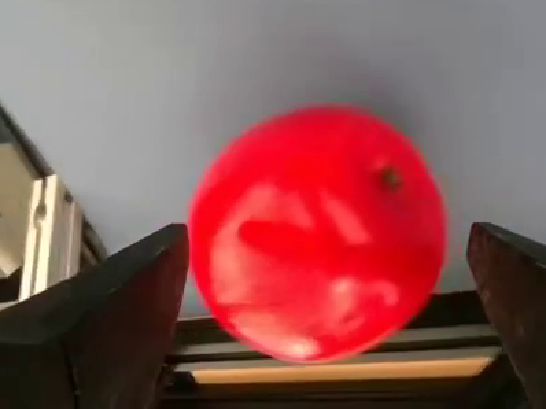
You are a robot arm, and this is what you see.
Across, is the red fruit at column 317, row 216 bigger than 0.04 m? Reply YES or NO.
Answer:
YES
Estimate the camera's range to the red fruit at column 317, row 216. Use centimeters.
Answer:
12.3 cm
